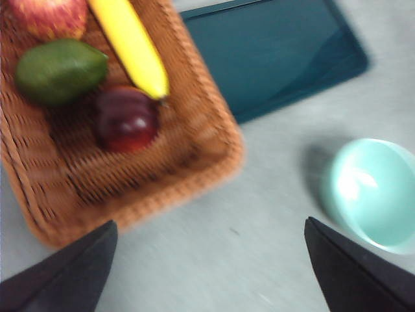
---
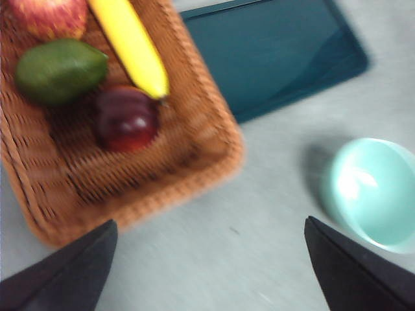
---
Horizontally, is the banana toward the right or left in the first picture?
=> Left.
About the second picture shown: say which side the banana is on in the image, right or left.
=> Left.
